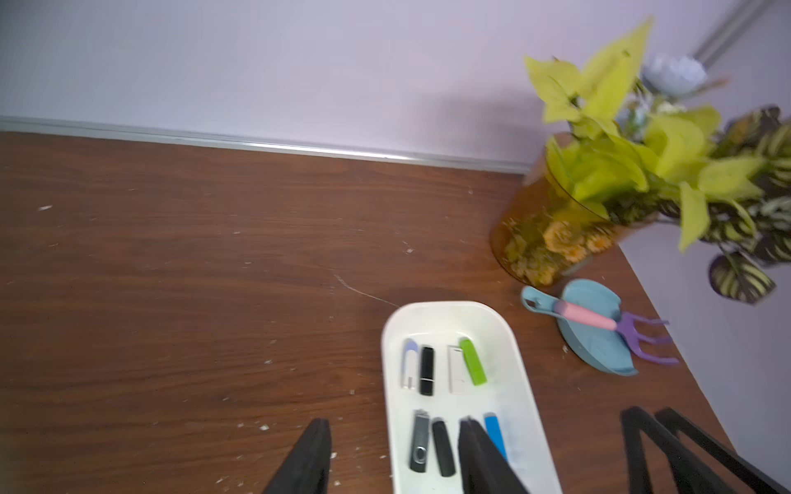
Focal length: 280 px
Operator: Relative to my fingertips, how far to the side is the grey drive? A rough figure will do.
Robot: Right: 0.03 m
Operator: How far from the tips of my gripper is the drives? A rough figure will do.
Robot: 0.27 m
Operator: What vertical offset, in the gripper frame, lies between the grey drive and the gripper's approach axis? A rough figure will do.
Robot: Down: 0.22 m
